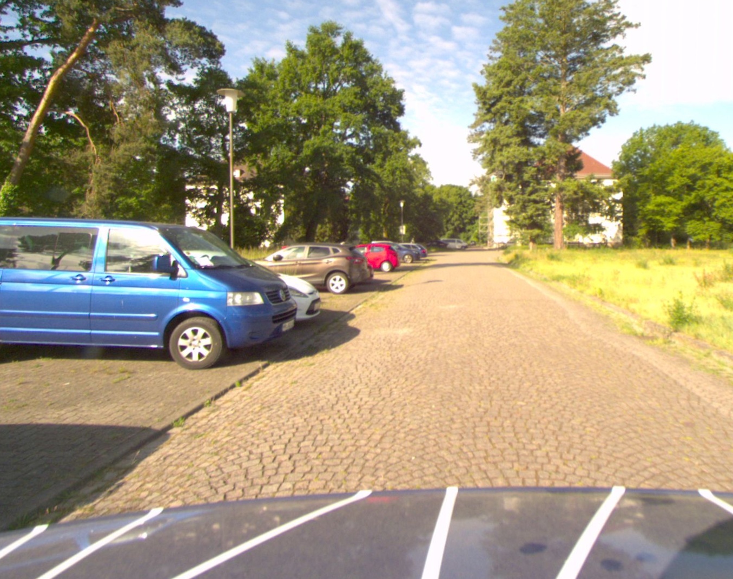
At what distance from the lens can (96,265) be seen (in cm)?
706

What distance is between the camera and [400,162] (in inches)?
2172

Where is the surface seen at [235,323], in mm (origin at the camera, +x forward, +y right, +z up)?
(6762, -1591, -407)

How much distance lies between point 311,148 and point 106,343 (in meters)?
50.7

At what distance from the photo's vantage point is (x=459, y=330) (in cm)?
919

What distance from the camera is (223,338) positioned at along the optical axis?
6.75 metres

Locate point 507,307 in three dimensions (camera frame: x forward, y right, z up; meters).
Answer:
(12.05, 3.61, -0.45)

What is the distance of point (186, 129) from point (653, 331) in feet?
144

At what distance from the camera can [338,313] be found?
488 inches

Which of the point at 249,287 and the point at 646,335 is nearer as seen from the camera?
the point at 249,287

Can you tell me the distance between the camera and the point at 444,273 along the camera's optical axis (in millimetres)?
23871

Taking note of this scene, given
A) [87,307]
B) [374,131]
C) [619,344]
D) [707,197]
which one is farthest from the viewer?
[374,131]

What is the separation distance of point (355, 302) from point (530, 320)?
5.88 meters

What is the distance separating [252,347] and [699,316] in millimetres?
7773

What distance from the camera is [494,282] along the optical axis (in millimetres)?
18505

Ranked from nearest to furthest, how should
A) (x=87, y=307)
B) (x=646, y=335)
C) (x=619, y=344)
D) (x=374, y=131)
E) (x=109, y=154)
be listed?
(x=87, y=307)
(x=619, y=344)
(x=646, y=335)
(x=109, y=154)
(x=374, y=131)

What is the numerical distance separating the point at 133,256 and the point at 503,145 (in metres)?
41.9

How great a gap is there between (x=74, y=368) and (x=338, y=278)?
8515 mm

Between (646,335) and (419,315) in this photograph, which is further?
(419,315)

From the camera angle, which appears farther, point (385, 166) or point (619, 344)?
point (385, 166)

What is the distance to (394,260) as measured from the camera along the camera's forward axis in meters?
25.7

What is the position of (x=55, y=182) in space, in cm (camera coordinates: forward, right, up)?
(3916, -2157, 783)

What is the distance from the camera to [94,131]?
112ft
